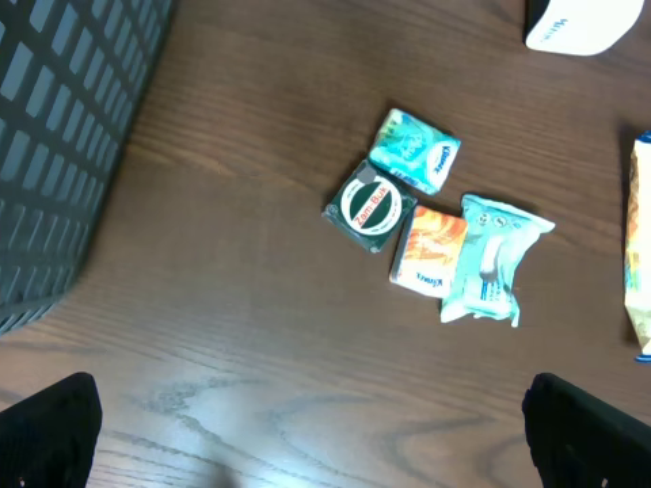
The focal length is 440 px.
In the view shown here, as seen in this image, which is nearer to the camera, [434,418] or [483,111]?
[434,418]

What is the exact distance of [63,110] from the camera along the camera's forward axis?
0.815 feet

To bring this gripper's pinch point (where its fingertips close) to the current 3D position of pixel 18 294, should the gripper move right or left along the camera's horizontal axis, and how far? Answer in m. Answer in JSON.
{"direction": "left", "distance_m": 0.188}

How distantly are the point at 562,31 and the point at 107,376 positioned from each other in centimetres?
54.1

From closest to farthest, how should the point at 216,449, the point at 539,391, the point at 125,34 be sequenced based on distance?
the point at 539,391, the point at 125,34, the point at 216,449

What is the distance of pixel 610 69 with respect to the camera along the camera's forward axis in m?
0.472

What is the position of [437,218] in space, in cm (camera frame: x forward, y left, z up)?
(40.6, -10.2, 2.3)

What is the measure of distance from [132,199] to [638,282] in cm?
50.1

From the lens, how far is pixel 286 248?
0.418 metres

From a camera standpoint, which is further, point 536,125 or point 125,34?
point 536,125

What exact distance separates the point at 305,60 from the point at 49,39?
0.264 m

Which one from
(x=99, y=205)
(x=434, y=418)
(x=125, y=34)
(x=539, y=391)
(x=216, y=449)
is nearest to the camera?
(x=539, y=391)

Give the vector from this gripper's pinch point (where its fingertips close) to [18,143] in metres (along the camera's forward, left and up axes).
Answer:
(0.119, 0.150, 0.085)

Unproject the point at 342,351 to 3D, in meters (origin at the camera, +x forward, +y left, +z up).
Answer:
(0.417, -0.016, -0.102)

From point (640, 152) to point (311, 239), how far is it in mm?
342

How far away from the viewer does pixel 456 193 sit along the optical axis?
1.450 feet

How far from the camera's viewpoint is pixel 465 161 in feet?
1.462

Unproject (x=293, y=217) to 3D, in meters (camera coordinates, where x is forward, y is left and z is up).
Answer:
(0.421, 0.031, 0.025)

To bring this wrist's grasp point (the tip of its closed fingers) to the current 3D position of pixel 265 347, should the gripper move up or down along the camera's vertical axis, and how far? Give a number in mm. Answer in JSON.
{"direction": "down", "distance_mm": 63}

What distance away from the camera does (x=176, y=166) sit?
412mm

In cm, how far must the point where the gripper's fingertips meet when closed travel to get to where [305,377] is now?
32.9

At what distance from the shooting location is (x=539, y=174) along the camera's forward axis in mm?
454

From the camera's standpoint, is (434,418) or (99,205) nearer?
(99,205)

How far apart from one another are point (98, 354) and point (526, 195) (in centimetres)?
44.0

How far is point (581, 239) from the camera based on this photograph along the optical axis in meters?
0.453

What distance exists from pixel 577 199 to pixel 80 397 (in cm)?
48.5

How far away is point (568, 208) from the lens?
0.454 metres
